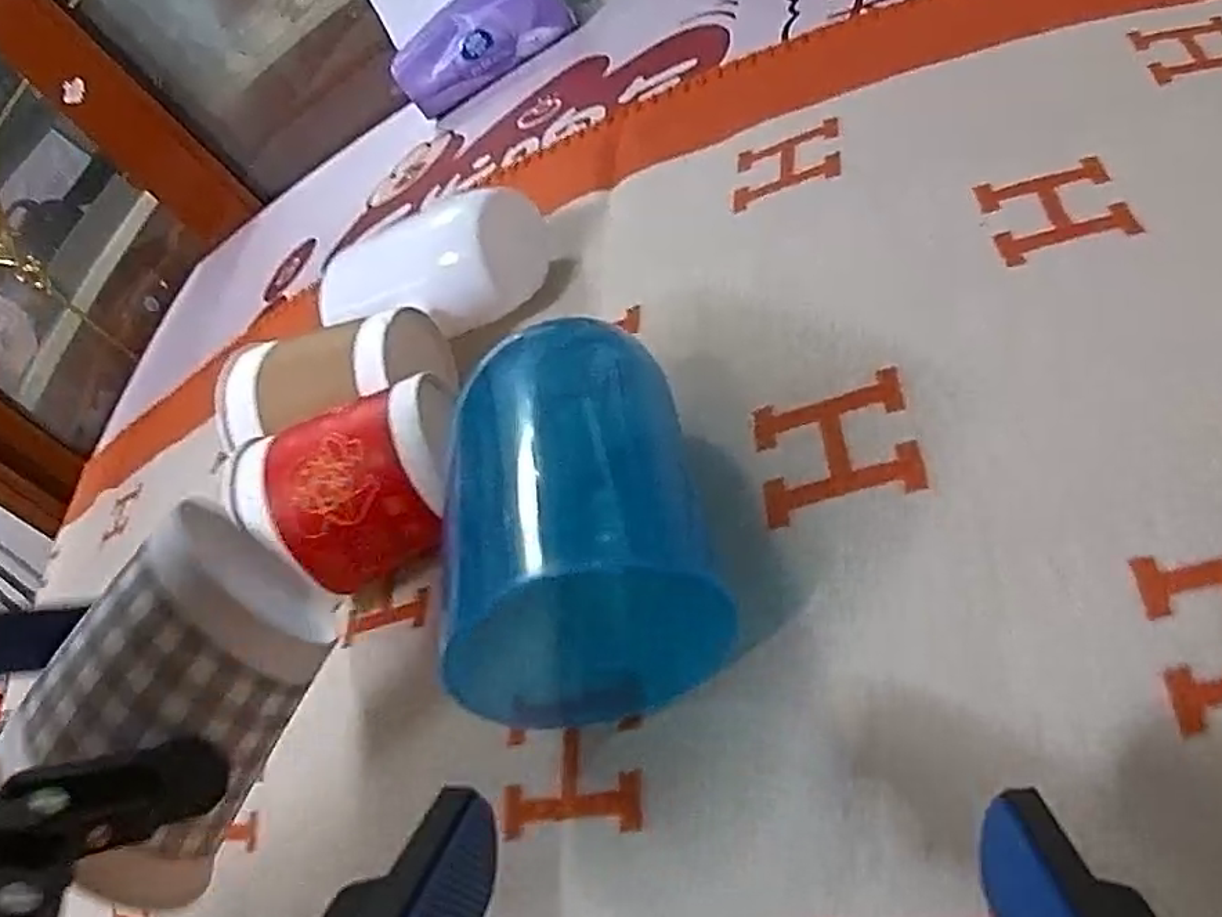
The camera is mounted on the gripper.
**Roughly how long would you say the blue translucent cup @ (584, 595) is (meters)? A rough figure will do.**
0.11m

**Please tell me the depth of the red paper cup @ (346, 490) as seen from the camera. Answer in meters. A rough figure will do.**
0.25m

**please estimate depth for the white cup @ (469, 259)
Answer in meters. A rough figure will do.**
0.30m

